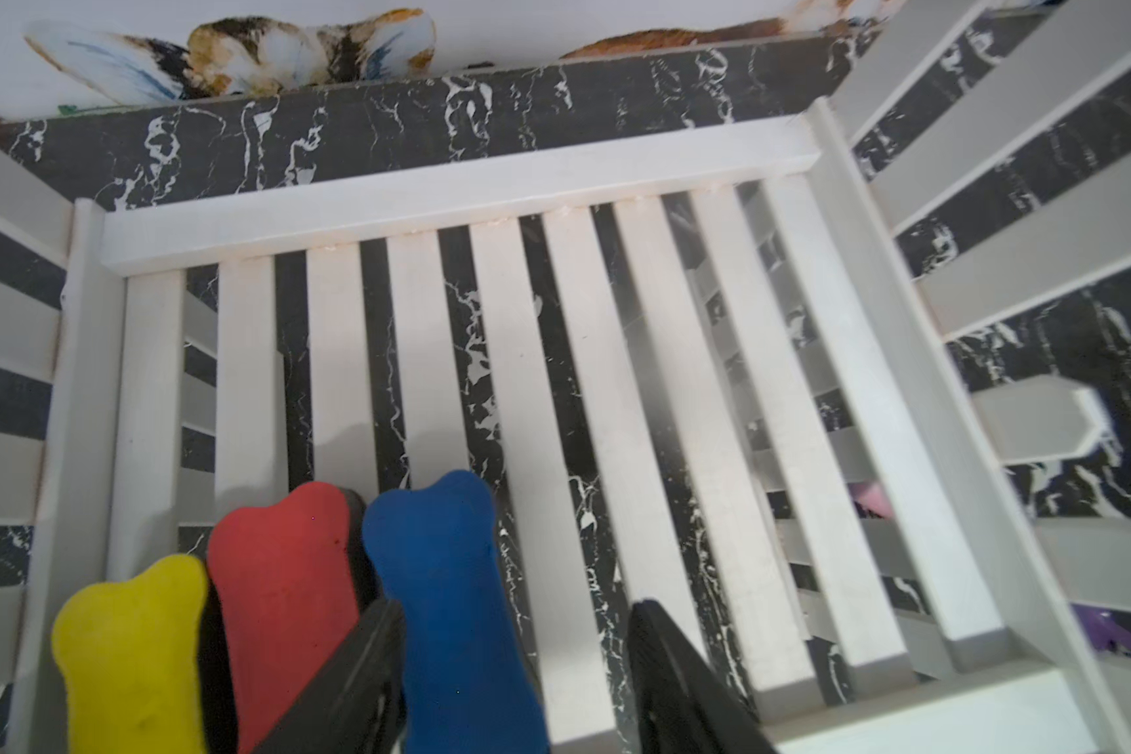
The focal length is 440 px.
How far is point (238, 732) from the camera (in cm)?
10.7
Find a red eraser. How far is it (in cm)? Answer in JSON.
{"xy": [281, 573], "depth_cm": 11.6}
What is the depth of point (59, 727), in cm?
11.5
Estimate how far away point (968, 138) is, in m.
0.130
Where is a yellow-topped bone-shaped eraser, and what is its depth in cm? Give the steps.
Position in the image: (128, 628)
Endpoints: (60, 667), (197, 666)
Size in the image = √((197 - 60)² + (667 - 666)²) = 137 px
Actual size ≈ 3.3 cm
Depth = focal length · actual size / size in the image = 440 · 3.3 / 137 = 10.6 cm
